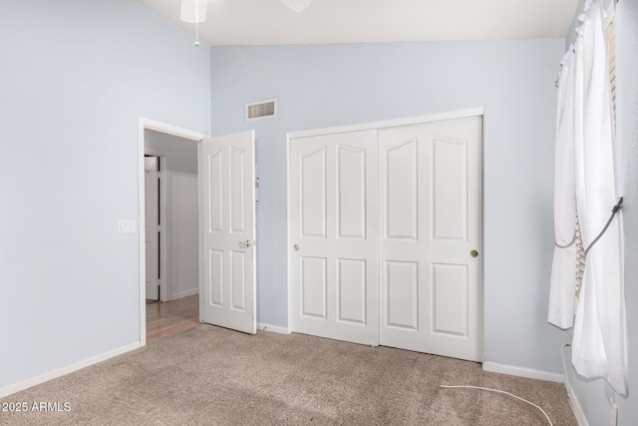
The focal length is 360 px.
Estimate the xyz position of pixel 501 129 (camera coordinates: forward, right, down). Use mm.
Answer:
(2727, 1384, -634)

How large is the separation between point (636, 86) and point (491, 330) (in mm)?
2054

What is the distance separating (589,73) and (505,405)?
1.94 meters

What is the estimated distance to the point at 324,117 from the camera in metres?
3.48

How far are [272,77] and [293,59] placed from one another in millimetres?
286

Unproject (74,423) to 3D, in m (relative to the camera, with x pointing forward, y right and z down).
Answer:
(2.08, -1.41, 1.22)

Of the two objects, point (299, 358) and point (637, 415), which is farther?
point (299, 358)

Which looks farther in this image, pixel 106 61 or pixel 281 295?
pixel 281 295

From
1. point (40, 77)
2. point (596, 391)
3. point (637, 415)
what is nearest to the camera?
point (637, 415)

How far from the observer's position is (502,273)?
2734 mm

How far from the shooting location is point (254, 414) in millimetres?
2152

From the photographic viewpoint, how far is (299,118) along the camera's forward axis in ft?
11.8

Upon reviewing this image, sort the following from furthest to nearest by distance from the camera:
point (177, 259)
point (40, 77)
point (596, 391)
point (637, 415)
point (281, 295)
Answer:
point (177, 259)
point (281, 295)
point (40, 77)
point (596, 391)
point (637, 415)

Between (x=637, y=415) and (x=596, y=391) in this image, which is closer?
(x=637, y=415)

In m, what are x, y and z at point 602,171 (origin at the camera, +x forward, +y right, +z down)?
(1.43, 1.12, -0.17)

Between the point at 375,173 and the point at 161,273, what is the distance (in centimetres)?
354

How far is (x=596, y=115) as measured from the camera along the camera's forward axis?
4.78ft

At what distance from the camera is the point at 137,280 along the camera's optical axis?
3.29 m

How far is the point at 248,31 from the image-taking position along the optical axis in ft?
11.3

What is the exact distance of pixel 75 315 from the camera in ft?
9.19

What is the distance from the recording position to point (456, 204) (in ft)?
9.70

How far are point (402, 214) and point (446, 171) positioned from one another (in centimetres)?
52

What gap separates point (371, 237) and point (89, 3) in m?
3.03
